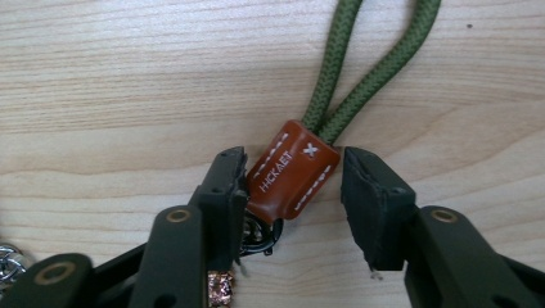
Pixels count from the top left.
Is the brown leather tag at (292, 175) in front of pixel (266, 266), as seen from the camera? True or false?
True.
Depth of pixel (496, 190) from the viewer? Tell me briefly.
Looks like 4.3 in.
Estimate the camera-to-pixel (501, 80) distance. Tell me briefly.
I'd estimate 3.9 in.
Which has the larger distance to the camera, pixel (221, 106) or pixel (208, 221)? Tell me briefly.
The farther one is pixel (221, 106).
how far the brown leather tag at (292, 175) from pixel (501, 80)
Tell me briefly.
Best guess: 3.3 in.
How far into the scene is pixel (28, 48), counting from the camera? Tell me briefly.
The depth is 4.2 in.
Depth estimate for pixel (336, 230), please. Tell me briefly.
Depth: 4.8 in.
